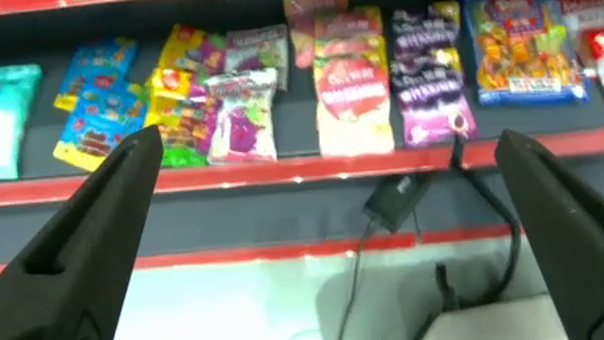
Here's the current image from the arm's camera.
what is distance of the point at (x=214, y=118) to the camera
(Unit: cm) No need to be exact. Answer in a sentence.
Looking through the camera, the point at (x=214, y=118) is about 69cm away.
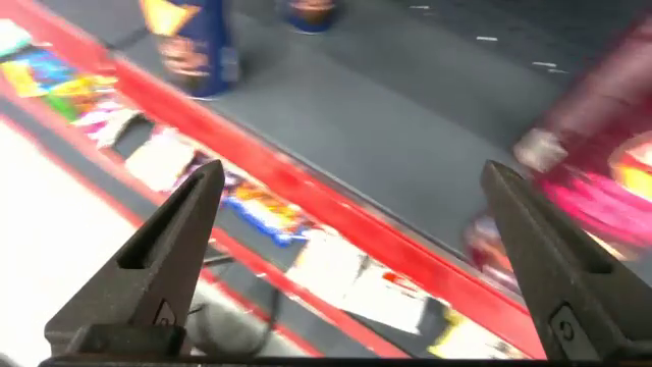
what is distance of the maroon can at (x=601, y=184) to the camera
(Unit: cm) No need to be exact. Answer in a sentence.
Looking through the camera, the maroon can at (x=601, y=184) is about 16cm away.
